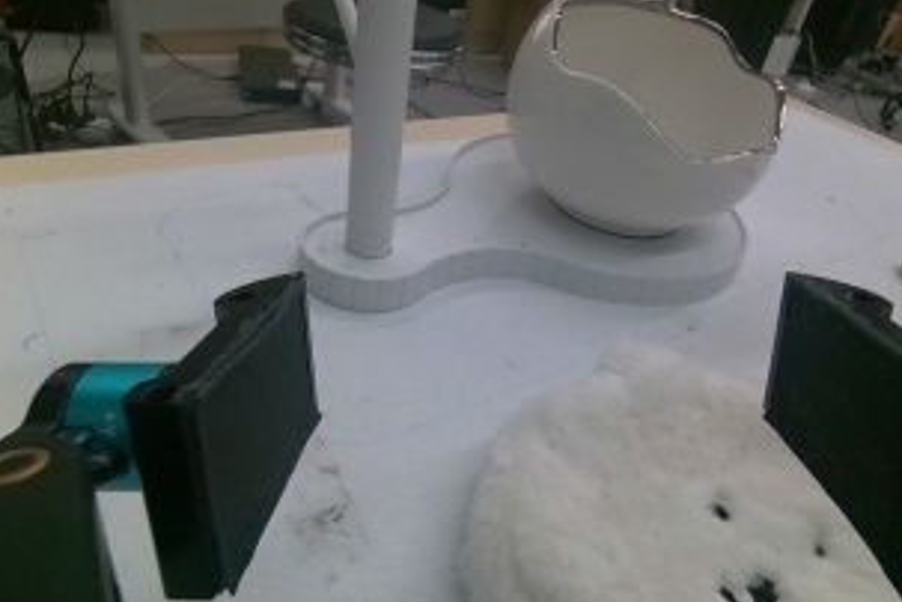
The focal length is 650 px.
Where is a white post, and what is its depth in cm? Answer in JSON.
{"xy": [367, 192], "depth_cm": 25.3}
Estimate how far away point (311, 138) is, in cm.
38.5
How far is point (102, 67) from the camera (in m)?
1.86
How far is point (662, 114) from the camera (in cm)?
36.2
